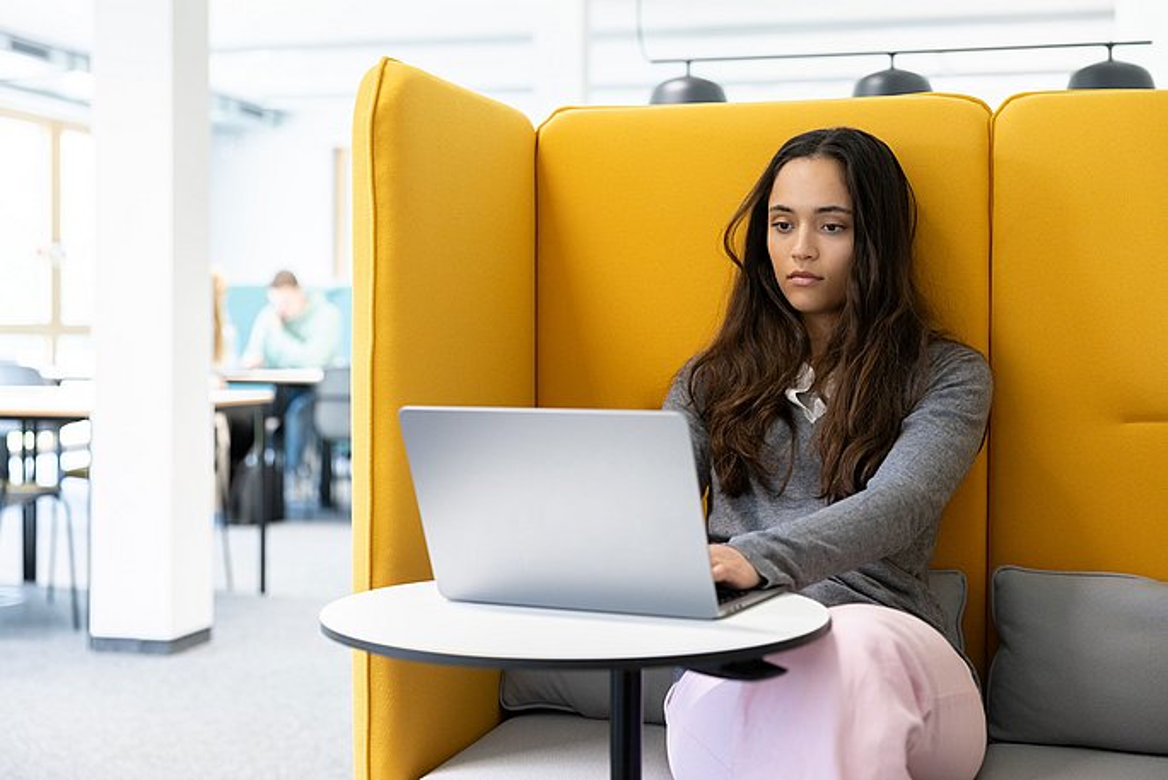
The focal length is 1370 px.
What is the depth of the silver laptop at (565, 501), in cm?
130.6
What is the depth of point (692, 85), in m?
4.949
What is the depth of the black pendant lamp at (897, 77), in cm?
487.5
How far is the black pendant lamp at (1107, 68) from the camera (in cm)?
468.0
